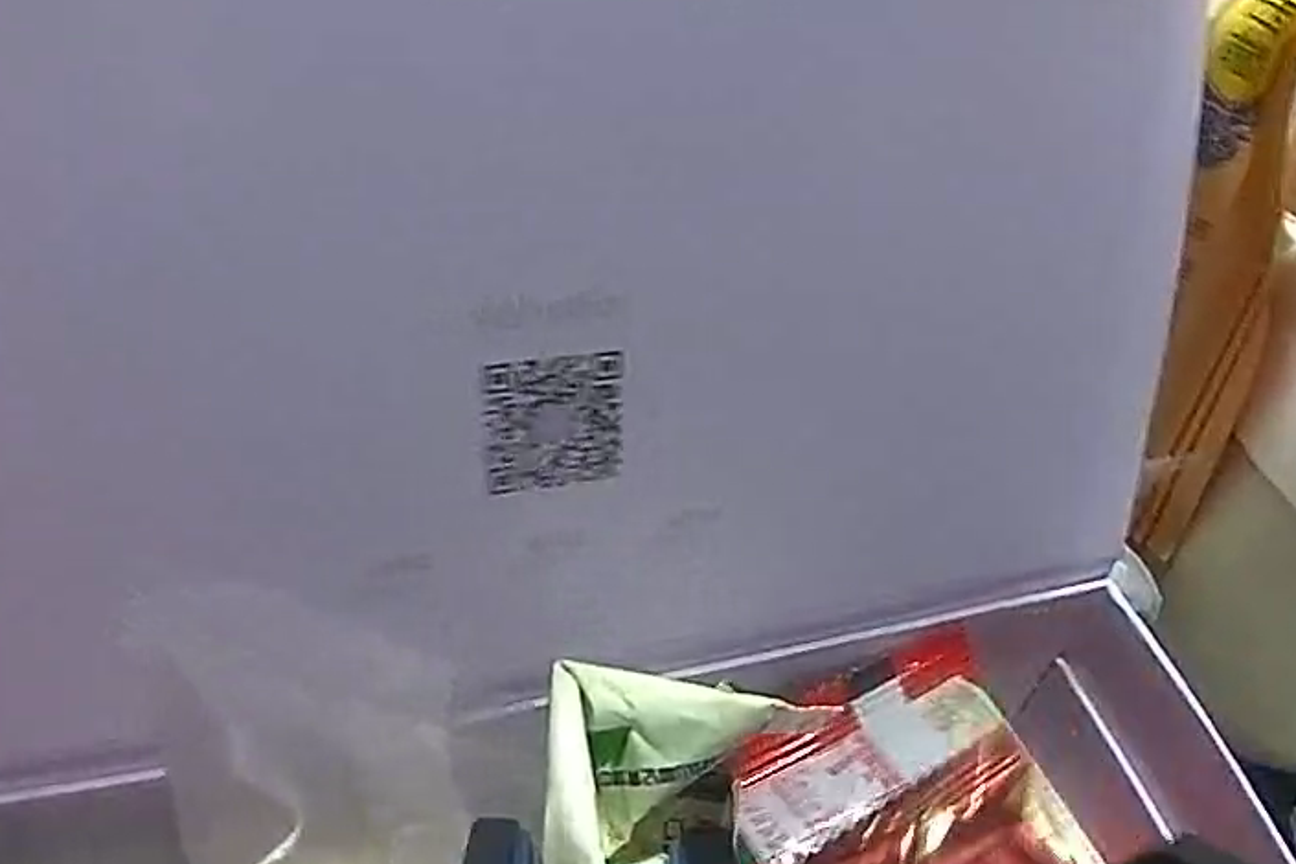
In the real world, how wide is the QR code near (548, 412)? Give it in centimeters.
That'd be about 1.9 cm.

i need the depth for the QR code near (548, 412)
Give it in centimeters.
The QR code near (548, 412) sits about 14.6 cm away.

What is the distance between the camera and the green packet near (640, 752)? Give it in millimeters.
122 mm, roughly.

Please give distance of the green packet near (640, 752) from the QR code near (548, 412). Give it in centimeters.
I'd say 4.8 cm.

